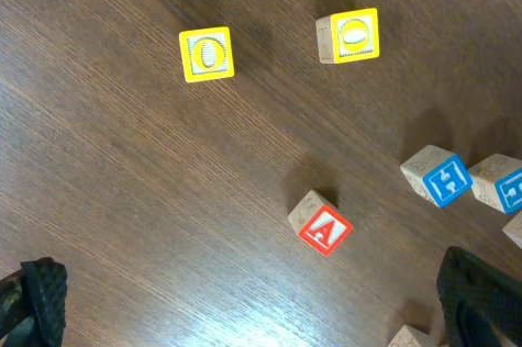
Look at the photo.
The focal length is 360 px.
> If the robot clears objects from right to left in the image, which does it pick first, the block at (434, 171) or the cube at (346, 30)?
The block
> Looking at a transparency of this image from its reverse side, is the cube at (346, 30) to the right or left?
Left
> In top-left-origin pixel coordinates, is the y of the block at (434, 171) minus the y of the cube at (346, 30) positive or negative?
Positive
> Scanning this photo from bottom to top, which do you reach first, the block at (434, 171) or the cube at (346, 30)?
The block
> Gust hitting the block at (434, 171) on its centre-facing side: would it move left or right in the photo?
Right
